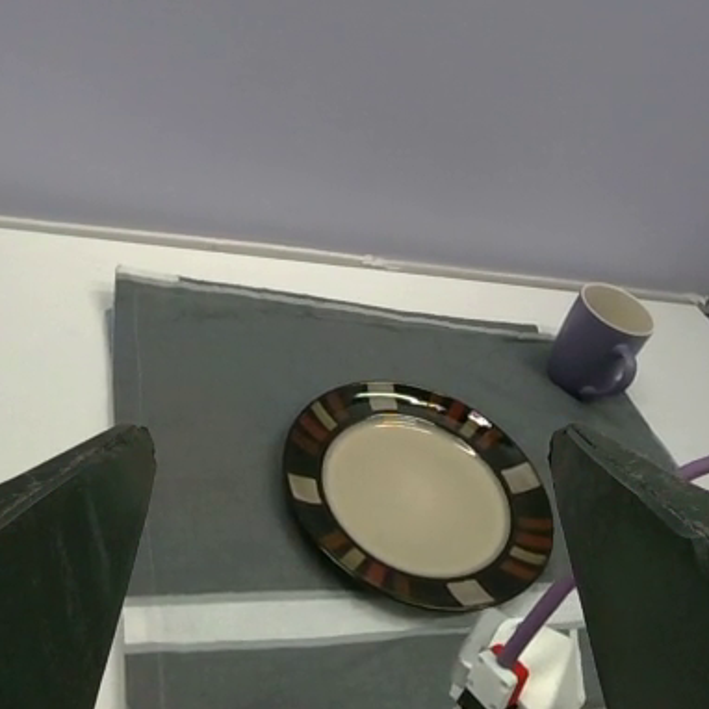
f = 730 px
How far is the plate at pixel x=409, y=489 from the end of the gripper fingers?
0.437 m
